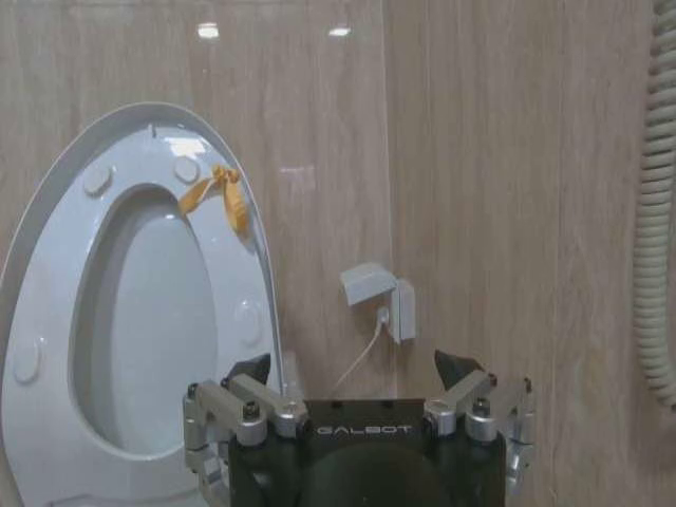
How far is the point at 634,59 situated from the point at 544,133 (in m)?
0.10

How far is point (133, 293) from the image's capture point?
0.55 meters

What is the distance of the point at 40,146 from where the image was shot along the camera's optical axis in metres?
0.75

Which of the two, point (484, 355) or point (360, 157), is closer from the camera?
point (484, 355)

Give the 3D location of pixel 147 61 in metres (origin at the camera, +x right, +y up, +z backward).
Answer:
(-0.435, 0.335, -0.765)

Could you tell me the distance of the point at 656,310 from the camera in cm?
26.2

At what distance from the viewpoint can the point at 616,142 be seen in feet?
0.95

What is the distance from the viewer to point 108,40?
2.464 feet

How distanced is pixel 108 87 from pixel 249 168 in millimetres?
336

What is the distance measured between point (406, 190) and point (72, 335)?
0.61 meters

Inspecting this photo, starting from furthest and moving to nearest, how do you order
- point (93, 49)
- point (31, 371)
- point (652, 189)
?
point (93, 49)
point (31, 371)
point (652, 189)

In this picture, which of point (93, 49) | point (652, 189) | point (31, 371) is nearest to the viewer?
point (652, 189)

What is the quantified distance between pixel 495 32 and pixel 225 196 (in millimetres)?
396

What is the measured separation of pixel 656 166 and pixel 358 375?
2.187 ft

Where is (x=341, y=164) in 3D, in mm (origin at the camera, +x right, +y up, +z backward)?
(2, 172, -821)

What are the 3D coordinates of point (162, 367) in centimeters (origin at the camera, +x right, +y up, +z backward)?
(-28.8, -12.9, -55.0)

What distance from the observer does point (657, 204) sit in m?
0.26

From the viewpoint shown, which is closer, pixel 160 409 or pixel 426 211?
pixel 160 409

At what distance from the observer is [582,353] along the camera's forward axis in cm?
33.2

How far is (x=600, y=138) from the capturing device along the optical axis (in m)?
0.30

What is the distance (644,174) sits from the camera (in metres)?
0.27

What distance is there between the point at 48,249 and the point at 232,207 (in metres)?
0.29

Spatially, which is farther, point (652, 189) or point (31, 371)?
point (31, 371)
